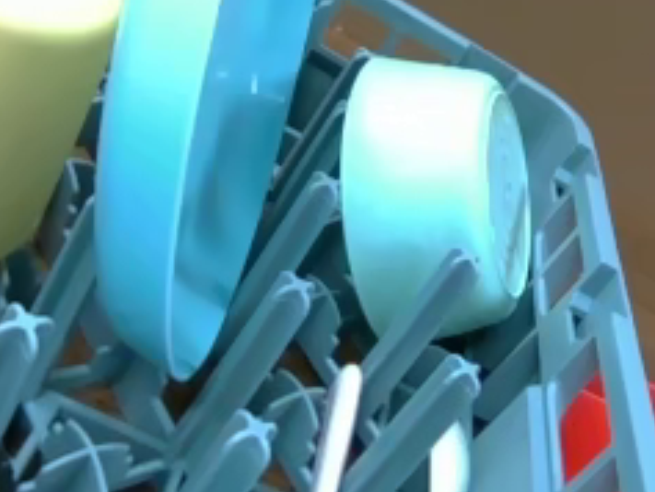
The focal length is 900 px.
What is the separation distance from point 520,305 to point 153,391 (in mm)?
153

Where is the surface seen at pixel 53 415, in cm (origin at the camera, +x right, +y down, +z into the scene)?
(-7.7, 4.8, 27.3)

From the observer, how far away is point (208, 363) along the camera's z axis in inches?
12.80

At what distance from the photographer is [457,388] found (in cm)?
24.8

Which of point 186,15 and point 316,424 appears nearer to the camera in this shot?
point 186,15

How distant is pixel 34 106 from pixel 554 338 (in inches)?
7.72

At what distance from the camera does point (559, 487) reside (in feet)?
0.904

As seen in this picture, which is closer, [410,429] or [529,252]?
[410,429]

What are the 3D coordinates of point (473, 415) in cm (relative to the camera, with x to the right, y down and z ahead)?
(5.9, 6.7, 35.9)

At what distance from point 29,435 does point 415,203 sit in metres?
0.139

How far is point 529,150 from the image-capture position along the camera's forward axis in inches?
17.04

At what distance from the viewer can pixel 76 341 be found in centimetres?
30.4

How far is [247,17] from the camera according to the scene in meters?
0.328

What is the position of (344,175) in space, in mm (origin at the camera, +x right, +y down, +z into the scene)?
(7, -25, 318)

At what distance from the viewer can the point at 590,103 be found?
1.977 ft

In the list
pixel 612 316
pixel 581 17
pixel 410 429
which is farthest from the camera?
pixel 581 17

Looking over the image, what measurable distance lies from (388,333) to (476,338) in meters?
0.059

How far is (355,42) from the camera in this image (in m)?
0.432

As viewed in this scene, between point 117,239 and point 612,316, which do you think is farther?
point 612,316

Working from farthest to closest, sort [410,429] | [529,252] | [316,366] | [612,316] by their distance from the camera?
[529,252], [316,366], [612,316], [410,429]

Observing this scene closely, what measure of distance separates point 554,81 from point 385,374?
1.136 feet

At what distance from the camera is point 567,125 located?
41.8 centimetres

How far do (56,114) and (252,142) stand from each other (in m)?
0.124
